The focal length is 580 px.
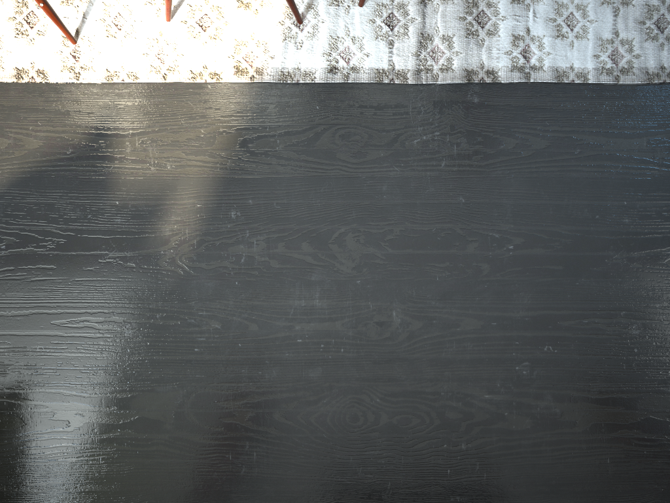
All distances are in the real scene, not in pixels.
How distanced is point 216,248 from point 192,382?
0.40 meters

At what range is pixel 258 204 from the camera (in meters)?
1.71

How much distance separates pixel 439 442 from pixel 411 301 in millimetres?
423

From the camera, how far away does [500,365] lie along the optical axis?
67.4 inches

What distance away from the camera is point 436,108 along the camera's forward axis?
1.71 metres

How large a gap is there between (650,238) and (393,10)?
101 cm

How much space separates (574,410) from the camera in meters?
1.71

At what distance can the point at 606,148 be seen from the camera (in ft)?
5.62

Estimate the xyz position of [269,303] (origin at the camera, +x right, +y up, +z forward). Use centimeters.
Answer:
(-19, -15, 171)

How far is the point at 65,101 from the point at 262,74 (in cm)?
59

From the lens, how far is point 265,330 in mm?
1713

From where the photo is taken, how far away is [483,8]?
1.71m

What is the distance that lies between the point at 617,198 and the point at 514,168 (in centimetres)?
32

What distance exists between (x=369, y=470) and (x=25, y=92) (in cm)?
151

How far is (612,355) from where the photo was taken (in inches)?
67.5

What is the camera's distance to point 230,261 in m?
1.71

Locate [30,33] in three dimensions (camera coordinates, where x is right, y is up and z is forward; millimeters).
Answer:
(-895, 641, 1705)

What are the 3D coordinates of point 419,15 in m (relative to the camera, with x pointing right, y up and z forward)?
(0.25, 0.69, 1.71)
